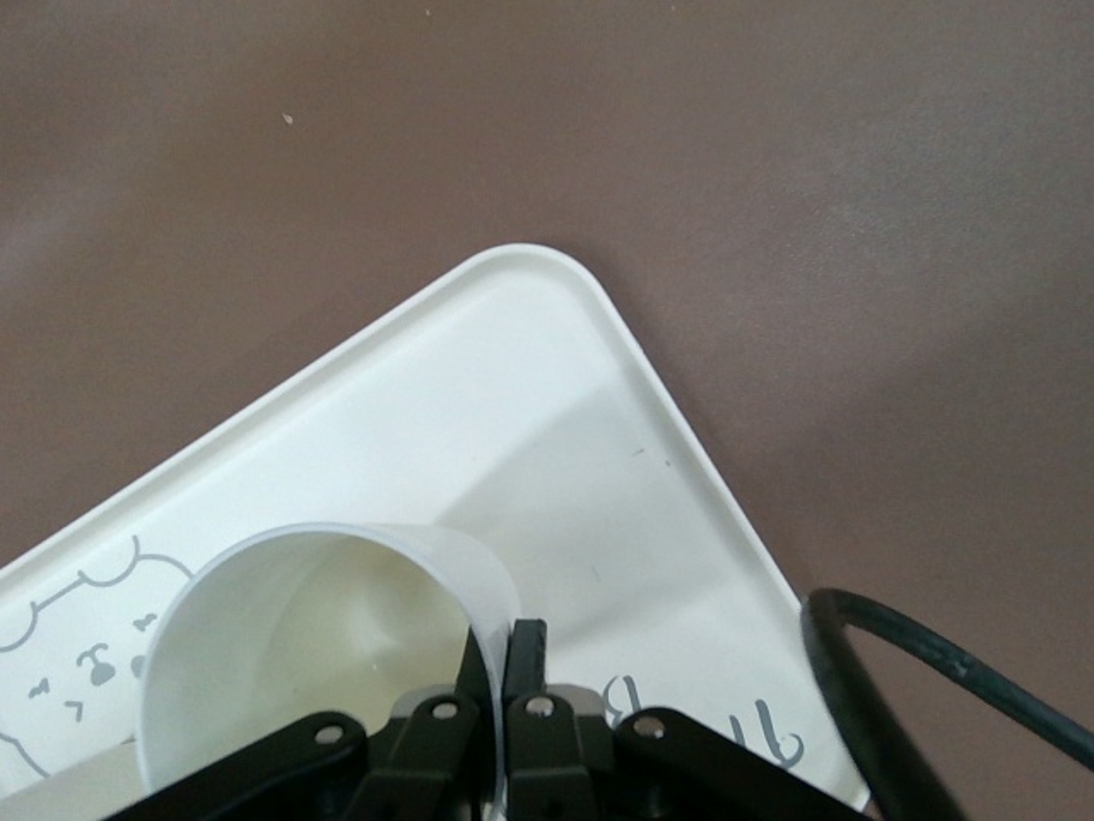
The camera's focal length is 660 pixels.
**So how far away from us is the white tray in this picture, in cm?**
23.4

